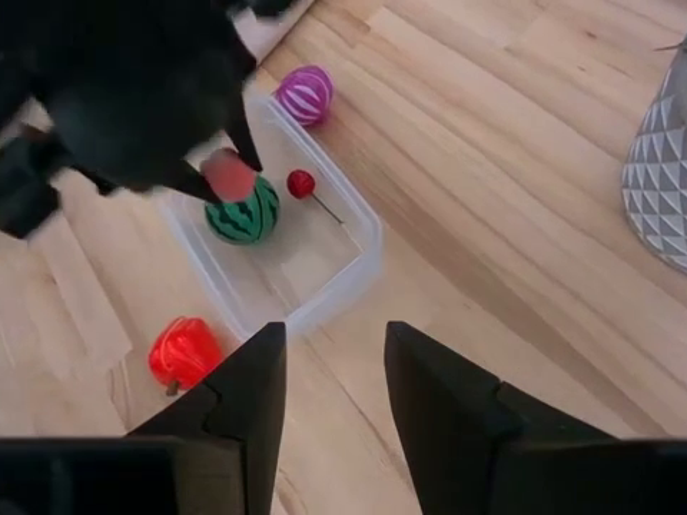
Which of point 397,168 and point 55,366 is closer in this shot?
point 397,168

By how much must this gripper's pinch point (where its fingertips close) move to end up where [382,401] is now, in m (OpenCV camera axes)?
(0.028, 0.085, 0.231)

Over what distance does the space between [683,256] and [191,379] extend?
336mm

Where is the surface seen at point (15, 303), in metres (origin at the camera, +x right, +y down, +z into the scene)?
(-0.363, 0.051, 0.478)

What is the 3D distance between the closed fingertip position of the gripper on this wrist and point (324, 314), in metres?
0.265

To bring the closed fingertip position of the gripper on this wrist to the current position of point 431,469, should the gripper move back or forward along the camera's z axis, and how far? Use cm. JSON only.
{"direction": "back", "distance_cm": 2.8}

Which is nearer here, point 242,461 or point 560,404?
point 242,461

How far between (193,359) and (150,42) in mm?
251

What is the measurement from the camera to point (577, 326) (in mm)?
319

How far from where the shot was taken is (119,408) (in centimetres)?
40.1

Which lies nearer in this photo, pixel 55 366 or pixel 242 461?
pixel 242 461

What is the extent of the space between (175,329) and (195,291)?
0.193 feet

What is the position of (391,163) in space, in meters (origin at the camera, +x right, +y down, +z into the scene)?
(0.039, -0.078, 0.394)

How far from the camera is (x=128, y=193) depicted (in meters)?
0.475

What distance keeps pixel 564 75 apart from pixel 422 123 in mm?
110

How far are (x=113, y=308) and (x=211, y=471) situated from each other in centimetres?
44.8

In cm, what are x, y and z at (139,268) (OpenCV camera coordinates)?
(-20.2, 1.1, 44.1)

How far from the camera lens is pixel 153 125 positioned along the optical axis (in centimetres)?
17.1

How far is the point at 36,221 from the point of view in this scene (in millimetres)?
199

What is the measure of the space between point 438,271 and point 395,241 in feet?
0.137

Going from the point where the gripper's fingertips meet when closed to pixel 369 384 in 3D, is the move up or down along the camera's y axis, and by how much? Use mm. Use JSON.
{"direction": "down", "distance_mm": 74}

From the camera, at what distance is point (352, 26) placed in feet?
1.476

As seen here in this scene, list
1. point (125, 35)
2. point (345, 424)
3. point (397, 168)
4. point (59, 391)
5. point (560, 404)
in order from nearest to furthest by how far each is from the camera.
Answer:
point (125, 35) < point (560, 404) < point (345, 424) < point (397, 168) < point (59, 391)

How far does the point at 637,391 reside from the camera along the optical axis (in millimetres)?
300

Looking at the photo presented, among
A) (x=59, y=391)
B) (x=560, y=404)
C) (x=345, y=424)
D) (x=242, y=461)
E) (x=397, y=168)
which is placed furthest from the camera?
(x=59, y=391)

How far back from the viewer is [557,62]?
37.9 cm

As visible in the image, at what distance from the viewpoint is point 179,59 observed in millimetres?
163
